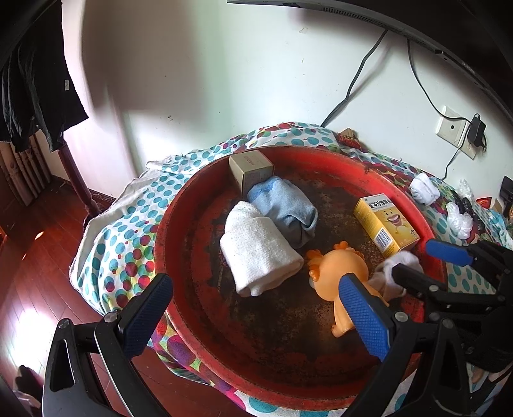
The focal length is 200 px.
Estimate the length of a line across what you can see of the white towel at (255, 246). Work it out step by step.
Actual span ≈ 4.9 cm
Edges: (230, 268), (277, 229)
Span in pixels = √((277 − 230)² + (268 − 229)²) = 61 px
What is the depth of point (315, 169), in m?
0.311
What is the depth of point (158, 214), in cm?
36.8
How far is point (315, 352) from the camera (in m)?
0.133
